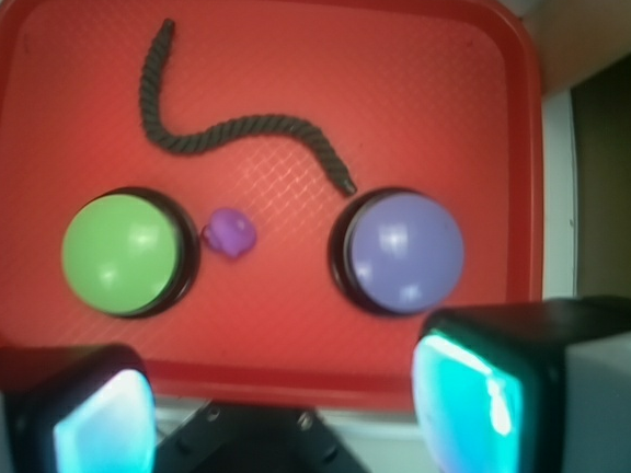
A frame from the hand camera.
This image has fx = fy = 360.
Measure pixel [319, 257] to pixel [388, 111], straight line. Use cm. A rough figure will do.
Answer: 12 centimetres.
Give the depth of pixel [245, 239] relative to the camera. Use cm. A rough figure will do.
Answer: 23 centimetres.
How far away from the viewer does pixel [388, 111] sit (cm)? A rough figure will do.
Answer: 27 centimetres.
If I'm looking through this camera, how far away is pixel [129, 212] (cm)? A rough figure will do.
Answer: 21 centimetres.
